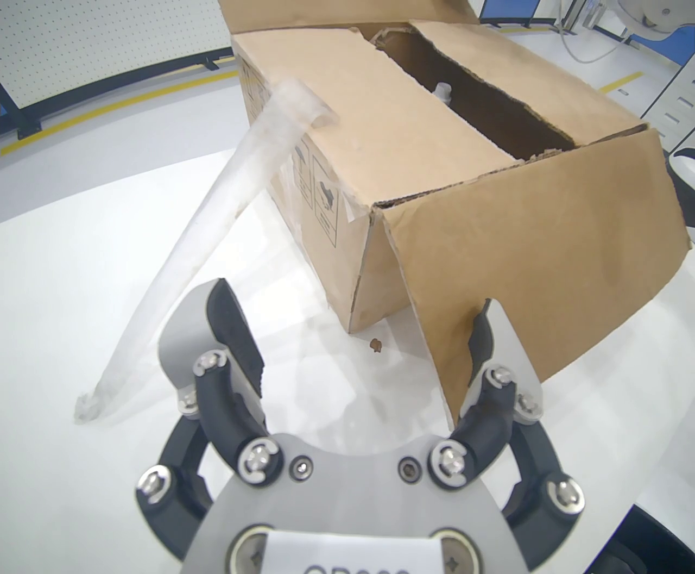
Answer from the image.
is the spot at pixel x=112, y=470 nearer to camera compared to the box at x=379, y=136 no
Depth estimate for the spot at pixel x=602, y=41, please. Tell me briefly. Estimated at 3.206 m.
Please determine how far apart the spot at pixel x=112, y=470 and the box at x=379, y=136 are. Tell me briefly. 0.306 m
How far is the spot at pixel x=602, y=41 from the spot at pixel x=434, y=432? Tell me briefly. I get 6.010 m.
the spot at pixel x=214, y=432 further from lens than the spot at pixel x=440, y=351 no
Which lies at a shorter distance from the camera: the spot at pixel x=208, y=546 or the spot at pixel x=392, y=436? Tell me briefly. That would be the spot at pixel x=208, y=546.
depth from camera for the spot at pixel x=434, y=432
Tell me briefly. The depth is 0.219 m.
